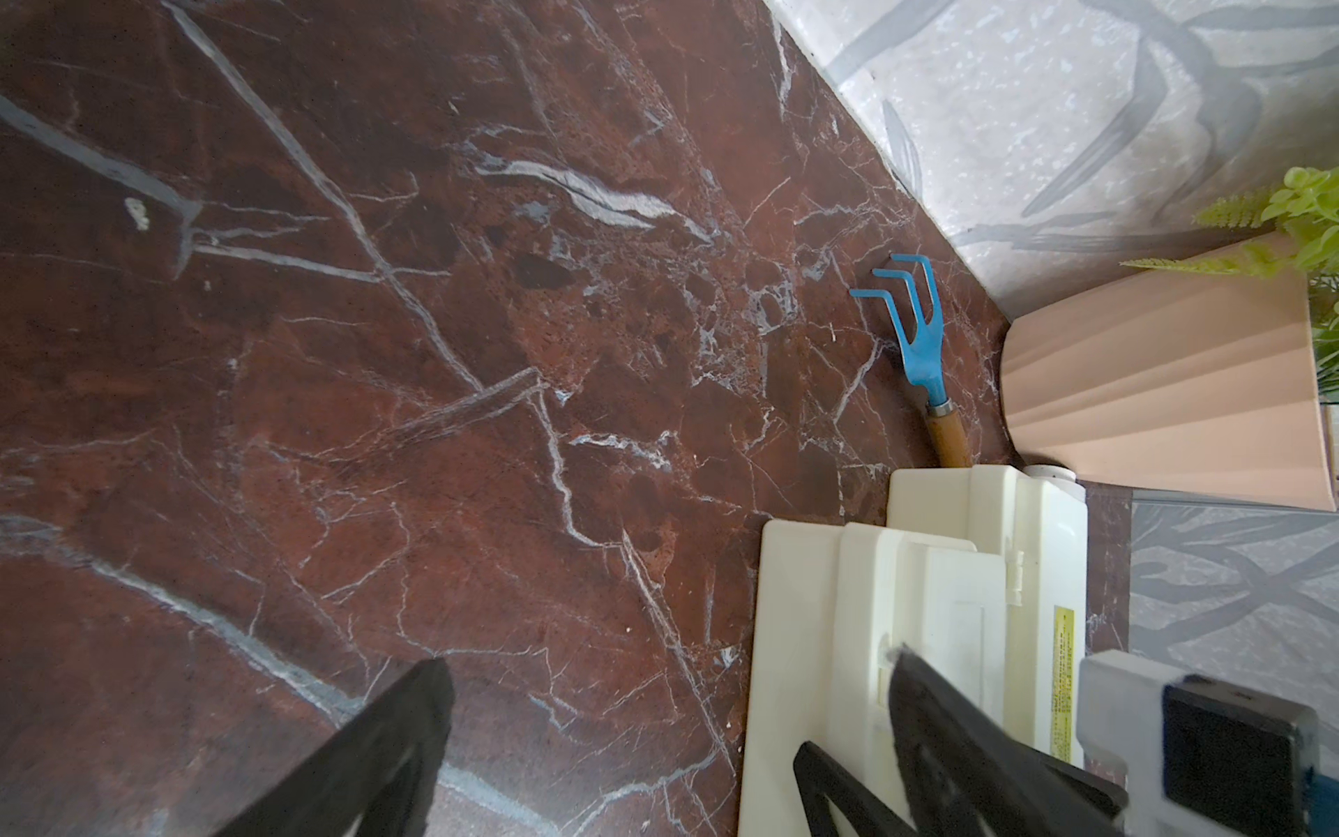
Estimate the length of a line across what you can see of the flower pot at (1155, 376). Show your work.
Real size: about 16.3 cm
Edges: (1168, 272), (1168, 489)
Size in pixels = 489 - 272 = 217 px
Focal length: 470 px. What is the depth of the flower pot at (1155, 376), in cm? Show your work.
Depth = focal length * real size / size in pixels = 470 * 16.3 / 217 = 35.3 cm
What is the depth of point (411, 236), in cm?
17.7
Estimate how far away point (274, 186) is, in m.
0.15
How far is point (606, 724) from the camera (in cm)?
20.8
